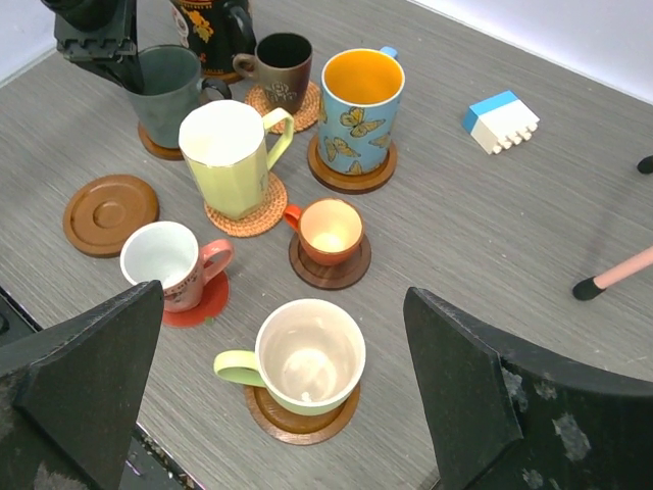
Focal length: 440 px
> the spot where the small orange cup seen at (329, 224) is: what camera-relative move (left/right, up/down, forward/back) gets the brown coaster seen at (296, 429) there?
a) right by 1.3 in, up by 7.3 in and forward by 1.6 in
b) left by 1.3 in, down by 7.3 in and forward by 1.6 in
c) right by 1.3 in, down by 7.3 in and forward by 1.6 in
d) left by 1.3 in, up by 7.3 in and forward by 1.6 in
a) right by 1.3 in, up by 7.3 in and forward by 1.6 in
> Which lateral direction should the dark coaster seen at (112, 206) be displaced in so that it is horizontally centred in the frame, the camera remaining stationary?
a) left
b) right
b) right
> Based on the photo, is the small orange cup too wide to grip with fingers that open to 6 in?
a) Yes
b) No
b) No
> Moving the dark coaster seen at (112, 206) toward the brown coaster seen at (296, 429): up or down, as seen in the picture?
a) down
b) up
a) down
